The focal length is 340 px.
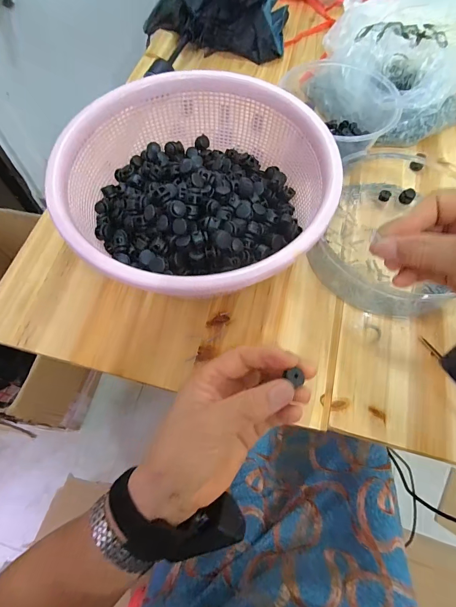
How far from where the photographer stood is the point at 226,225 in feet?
1.08

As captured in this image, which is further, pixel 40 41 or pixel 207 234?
pixel 40 41

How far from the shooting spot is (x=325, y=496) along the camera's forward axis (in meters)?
0.55

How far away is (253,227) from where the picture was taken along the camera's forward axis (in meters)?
0.35

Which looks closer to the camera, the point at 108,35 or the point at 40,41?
the point at 40,41

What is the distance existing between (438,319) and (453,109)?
0.33 m

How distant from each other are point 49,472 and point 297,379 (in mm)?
1123

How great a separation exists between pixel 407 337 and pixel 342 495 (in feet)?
1.06

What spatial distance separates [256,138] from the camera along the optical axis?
1.583ft

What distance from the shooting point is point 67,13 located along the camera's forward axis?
1153 millimetres

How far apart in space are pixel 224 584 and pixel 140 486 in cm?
29.7

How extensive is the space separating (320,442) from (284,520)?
169mm

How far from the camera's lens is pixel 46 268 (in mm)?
400

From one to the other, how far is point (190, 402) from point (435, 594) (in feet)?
3.90

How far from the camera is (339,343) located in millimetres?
358

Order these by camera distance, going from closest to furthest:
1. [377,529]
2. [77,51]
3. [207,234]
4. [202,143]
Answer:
[207,234] → [202,143] → [377,529] → [77,51]

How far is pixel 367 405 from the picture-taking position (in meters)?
0.33

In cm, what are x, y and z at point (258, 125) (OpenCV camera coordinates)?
(4.5, -25.6, 48.7)

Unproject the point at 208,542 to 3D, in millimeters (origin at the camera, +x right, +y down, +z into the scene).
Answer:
(-15, 187, 264)

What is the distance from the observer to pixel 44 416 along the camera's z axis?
791 mm

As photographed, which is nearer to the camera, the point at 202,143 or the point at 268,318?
the point at 268,318

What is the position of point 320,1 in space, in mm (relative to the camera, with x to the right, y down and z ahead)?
(173, -564, 629)

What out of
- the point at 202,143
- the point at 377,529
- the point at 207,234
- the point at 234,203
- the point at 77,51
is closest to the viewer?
the point at 207,234
